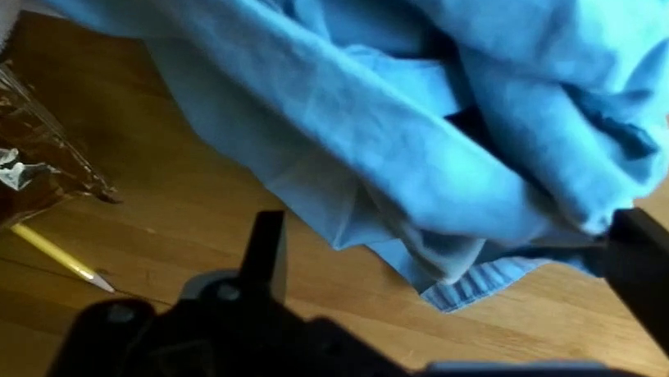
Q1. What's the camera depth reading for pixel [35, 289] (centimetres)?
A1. 40.3 cm

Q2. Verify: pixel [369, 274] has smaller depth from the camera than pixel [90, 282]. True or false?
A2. true

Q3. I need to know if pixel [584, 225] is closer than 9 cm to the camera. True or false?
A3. false

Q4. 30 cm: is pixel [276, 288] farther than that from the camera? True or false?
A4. false

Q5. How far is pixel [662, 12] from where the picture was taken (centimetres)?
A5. 12.8 cm

